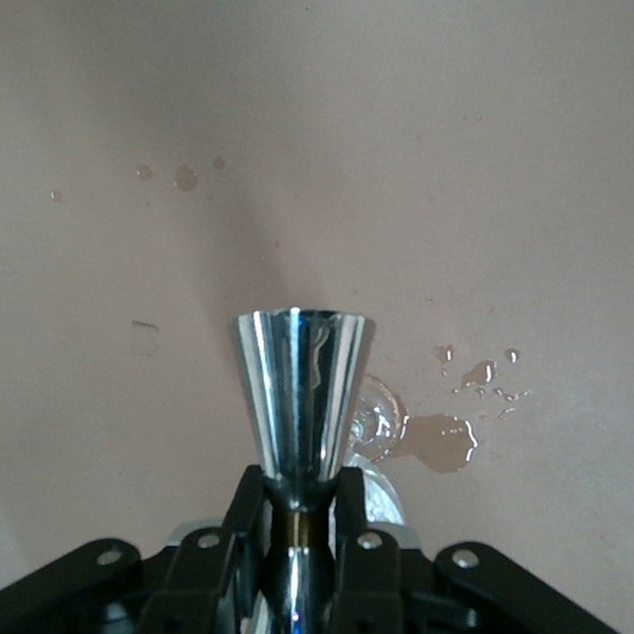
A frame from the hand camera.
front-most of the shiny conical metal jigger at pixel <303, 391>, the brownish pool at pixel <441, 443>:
The shiny conical metal jigger
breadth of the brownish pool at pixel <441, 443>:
1.9 inches
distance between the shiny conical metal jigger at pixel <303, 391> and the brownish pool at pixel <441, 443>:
11.0 inches
